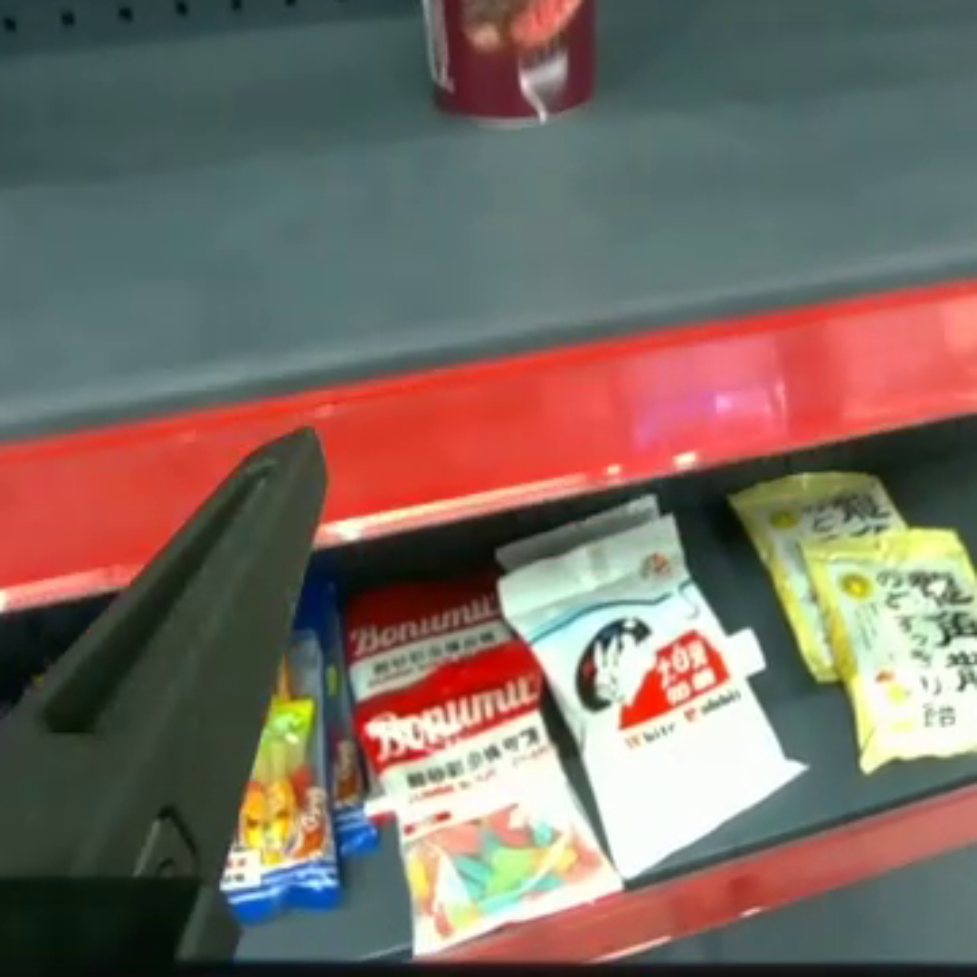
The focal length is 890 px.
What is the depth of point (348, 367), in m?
0.232
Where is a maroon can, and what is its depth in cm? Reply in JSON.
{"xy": [508, 44], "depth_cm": 32.5}
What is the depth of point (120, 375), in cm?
23.1
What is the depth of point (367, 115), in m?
0.359
